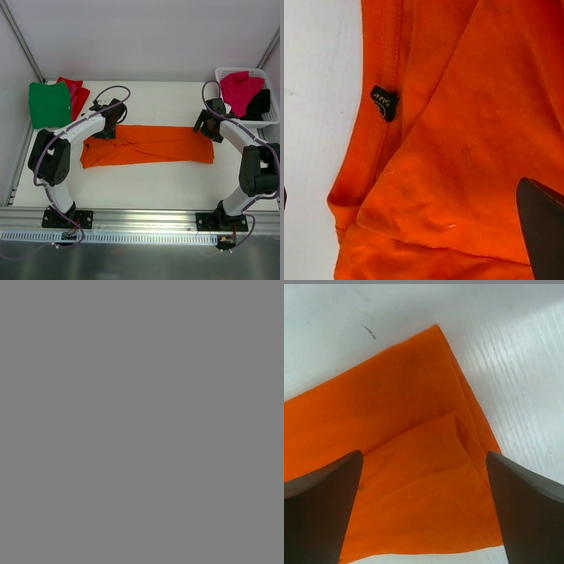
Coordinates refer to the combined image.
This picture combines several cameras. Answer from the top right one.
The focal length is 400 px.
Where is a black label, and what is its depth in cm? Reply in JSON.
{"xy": [383, 101], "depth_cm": 21.7}
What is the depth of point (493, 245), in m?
0.21
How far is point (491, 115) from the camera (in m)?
0.20
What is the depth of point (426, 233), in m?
0.22
